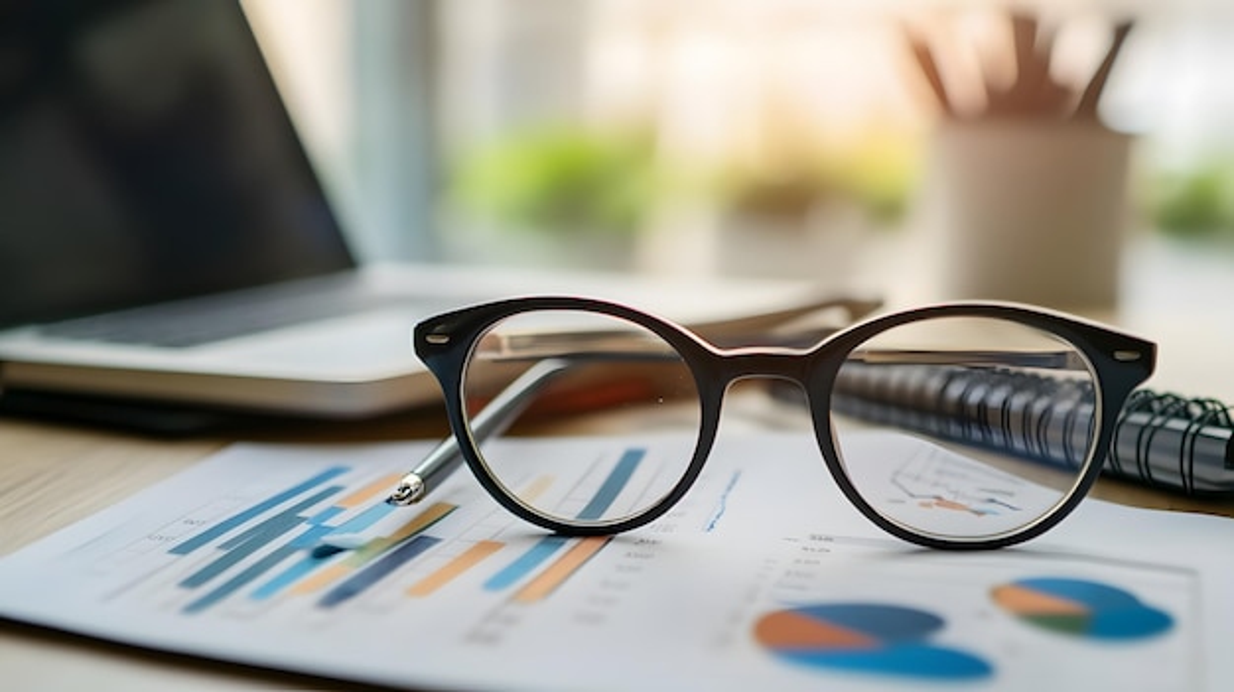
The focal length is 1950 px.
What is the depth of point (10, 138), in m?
0.555
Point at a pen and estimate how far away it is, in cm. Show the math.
Position in the image: (479, 430)
Opposite edges: (391, 503), (562, 359)
Apparent size = sqrt((562 - 391)^2 + (503 - 359)^2) = 224 px
Actual size ≈ 5.4 cm
Distance from the camera = focal length * actual size / apparent size = 1950 * 5.4 / 224 = 47.0 cm
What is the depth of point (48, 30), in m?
0.572
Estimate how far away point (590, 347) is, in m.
0.519
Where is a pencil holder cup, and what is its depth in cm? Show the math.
Position in the image: (1026, 211)
Opposite edges: (919, 200), (1126, 223)
Apparent size = sqrt((1126 - 919)^2 + (223 - 200)^2) = 208 px
Actual size ≈ 7.4 cm
Distance from the camera = focal length * actual size / apparent size = 1950 * 7.4 / 208 = 69.4 cm
